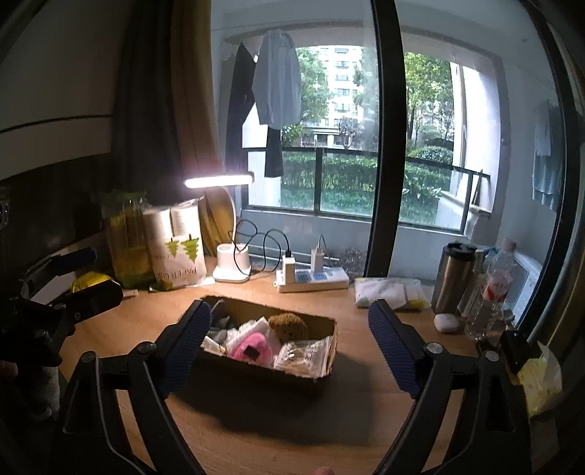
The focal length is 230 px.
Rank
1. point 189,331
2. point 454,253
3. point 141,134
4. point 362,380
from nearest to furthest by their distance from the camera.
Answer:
1. point 189,331
2. point 362,380
3. point 454,253
4. point 141,134

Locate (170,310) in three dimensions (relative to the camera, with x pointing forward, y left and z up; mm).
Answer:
(459, 276, -168)

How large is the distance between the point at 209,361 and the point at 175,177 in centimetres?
50.8

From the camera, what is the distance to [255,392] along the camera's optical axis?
0.950 ft

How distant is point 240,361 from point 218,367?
72mm

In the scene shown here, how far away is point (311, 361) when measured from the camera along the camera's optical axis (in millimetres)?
301

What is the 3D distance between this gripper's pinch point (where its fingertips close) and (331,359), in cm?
21.6

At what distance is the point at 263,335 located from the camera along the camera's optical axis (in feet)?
1.156

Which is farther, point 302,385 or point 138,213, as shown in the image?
point 138,213

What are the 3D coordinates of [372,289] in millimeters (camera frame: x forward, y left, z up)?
(516, -206, -124)

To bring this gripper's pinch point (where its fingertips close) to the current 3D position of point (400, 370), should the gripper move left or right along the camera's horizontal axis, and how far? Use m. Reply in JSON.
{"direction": "right", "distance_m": 0.045}

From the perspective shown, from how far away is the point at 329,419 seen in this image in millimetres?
243

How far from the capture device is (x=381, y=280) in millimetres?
541

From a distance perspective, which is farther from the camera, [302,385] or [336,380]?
[336,380]

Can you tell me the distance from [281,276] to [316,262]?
10.0 centimetres

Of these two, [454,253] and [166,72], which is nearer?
[454,253]

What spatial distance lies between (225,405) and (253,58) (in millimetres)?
1742

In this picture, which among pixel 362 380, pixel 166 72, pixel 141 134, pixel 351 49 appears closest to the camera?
pixel 362 380

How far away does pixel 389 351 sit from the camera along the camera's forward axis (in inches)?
3.37

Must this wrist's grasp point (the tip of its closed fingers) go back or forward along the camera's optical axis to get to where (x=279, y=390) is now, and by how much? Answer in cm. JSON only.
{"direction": "forward", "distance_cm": 16.5}

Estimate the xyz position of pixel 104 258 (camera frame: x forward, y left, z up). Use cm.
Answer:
(54.6, 59.5, -6.2)

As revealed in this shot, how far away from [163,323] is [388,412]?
0.467 metres

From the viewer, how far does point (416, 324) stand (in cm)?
42.2

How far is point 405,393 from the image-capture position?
0.266m

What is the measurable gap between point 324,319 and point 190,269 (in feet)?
1.193

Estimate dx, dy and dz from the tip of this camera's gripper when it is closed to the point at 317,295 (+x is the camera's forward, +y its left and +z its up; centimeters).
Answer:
(42.6, -7.2, -10.7)

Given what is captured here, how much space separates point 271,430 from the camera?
0.228m
